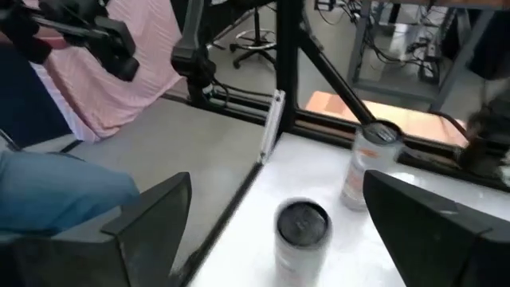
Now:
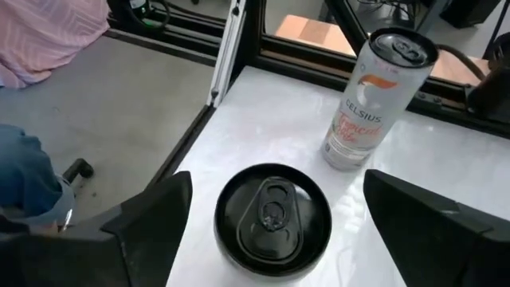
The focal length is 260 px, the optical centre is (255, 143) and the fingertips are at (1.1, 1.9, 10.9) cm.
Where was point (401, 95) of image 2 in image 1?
[384, 162]
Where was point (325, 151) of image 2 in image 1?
[343, 196]
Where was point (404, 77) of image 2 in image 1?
[383, 152]
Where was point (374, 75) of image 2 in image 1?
[365, 150]
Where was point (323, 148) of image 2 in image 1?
[341, 194]
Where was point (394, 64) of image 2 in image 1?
[376, 143]
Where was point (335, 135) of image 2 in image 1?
[348, 185]
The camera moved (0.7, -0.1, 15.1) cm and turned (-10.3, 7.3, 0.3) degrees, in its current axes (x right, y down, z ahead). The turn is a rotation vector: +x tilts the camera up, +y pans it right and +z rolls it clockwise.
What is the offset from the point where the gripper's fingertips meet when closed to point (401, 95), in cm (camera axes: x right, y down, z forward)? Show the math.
Same point in image 1: (384, 162)
Lens distortion: small
With the camera's turn undone = (384, 162) rotated by (10.3, -7.3, -0.3) degrees = (345, 115)
Parallax in x = 345 − 401 = -56 px
Pixels from centre = 345 − 255 = 90 px
Depth = (focal length × move right − pixels from centre × move ahead) ÷ parallax = (260 × 0.7 − 90 × 15.1) ÷ (-56) = (182 − 1359) ÷ (-56) = -1177 ÷ (-56) = 21.0 cm
Right of the camera ≈ 11.9 cm
Down from the camera ≈ -4.0 cm
Offset = (right, down, depth) − fingertips = (11.9, -4.0, 21.0) − (1.1, 1.9, 10.9) = (10.8, -5.9, 10.1) cm
If I closed now, would that point be between the fingertips? no
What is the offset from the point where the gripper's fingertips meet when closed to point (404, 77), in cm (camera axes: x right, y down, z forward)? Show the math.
Same point in image 1: (383, 152)
Lens distortion: small
With the camera's turn undone = (383, 152) rotated by (10.3, -7.3, -0.3) degrees = (345, 105)
Parallax in x = 345 − 404 = -59 px
Pixels from centre = 345 − 255 = 90 px
Depth = (focal length × move right − pixels from centre × move ahead) ÷ parallax = (260 × 0.7 − 90 × 15.1) ÷ (-59) = (182 − 1359) ÷ (-59) = -1177 ÷ (-59) = 19.9 cm
Right of the camera = (x − centre x) × depth ÷ focal length = (404 − 255) × 19.9 ÷ 260 = 11.4 cm
Down from the camera = (y − centre y) × depth ÷ focal length = (77 − 143) × 19.9 ÷ 260 = -5.1 cm
Offset = (right, down, depth) − fingertips = (11.4, -5.1, 19.9) − (1.1, 1.9, 10.9) = (10.3, -7.0, 9.0) cm
If I closed now, would that point be between the fingertips? no
